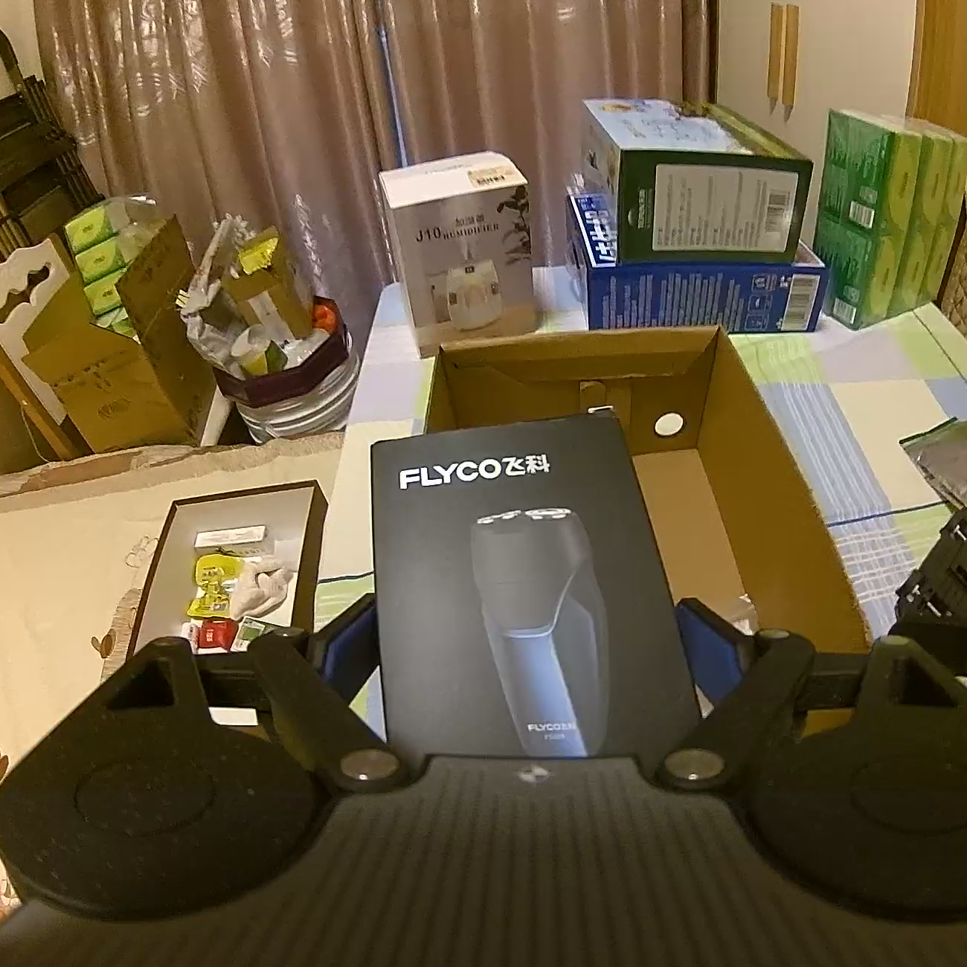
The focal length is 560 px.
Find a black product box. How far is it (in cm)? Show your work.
Location: (529, 632)
Edge pixels: (378, 615), (668, 589)
Size in the image = sqrt((668 - 378)^2 + (615 - 589)^2) = 291 px
True size: about 7.2 cm
Depth = focal length * true size / size in the image = 560 * 7.2 / 291 = 13.9 cm
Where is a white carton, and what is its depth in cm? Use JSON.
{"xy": [458, 216], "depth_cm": 48.2}
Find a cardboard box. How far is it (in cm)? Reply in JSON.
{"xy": [698, 183], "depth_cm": 46.3}
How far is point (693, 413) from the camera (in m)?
0.445
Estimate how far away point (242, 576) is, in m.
0.700
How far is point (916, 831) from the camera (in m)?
0.039
